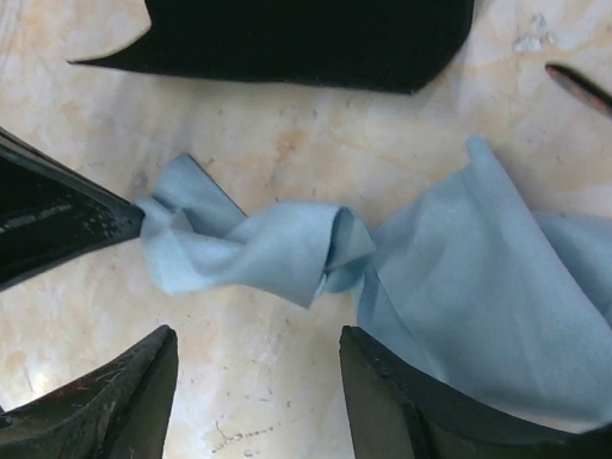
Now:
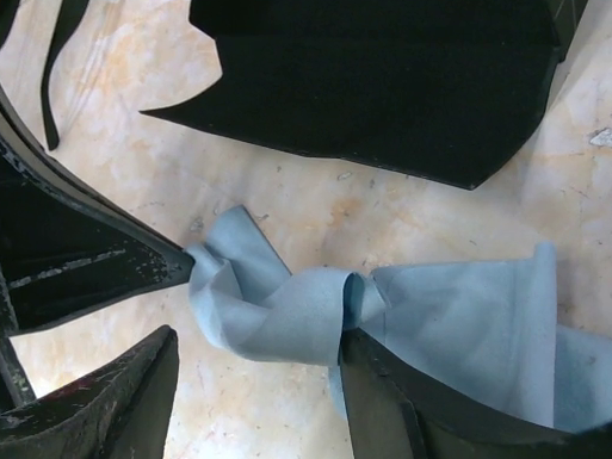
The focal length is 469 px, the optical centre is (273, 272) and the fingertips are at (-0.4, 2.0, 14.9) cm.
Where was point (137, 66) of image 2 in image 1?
[57, 24]
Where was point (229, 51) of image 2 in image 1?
out of view
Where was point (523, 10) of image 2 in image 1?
out of view
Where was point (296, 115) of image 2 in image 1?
[234, 50]
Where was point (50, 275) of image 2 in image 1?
out of view
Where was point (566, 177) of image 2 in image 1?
[495, 84]
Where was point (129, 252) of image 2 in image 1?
[75, 207]
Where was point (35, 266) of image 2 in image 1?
out of view
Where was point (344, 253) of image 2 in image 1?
[294, 185]
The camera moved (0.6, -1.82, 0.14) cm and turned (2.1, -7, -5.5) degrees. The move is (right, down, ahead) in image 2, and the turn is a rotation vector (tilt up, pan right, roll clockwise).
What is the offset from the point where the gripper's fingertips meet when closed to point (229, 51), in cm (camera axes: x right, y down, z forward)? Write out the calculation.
Match in image 1: out of view, so can't triangulate
Depth ≈ 22.6 cm
Right of the camera = (x - centre x) * depth / focal length = (229 - 273) * 22.6 / 469 = -2.1 cm
Down from the camera = (y - centre y) * depth / focal length = (51 - 272) * 22.6 / 469 = -10.6 cm
Offset = (right, down, depth) - fingertips = (-2.1, -10.6, 22.6) - (-0.4, 2.0, 14.9) = (-1.7, -12.6, 7.7) cm
Between the fingers? no
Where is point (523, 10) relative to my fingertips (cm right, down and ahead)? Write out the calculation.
Match in image 1: out of view, so can't triangulate
Depth ≈ 14.5 cm
Right of the camera = (x - centre x) * depth / focal length = (523 - 273) * 14.5 / 469 = 7.7 cm
Down from the camera = (y - centre y) * depth / focal length = (10 - 272) * 14.5 / 469 = -8.1 cm
Offset = (right, down, depth) - fingertips = (7.7, -8.1, 14.5) - (-0.4, 2.0, 14.9) = (8.1, -10.1, -0.4) cm
Between the fingers? no
